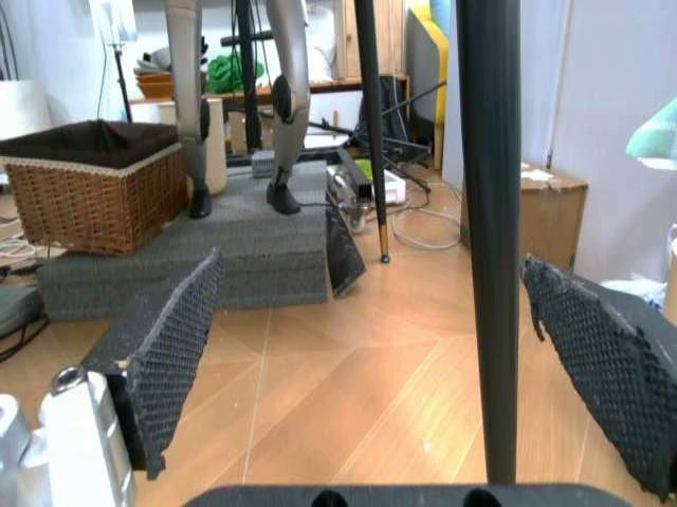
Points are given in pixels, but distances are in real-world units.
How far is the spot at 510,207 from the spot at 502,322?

Roughly 8.2 centimeters.

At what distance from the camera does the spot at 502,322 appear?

Estimated at 32.0 centimeters.

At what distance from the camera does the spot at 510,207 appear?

29.8 centimeters or so.

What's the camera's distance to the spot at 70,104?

It's roughly 239.0 centimeters from the lens.

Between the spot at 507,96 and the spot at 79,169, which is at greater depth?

The spot at 79,169, it's more distant.

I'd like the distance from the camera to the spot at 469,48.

Approximately 27.3 centimeters.

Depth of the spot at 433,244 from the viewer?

118.6 centimeters or so.

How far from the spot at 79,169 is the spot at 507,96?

They're about 98.4 centimeters apart.

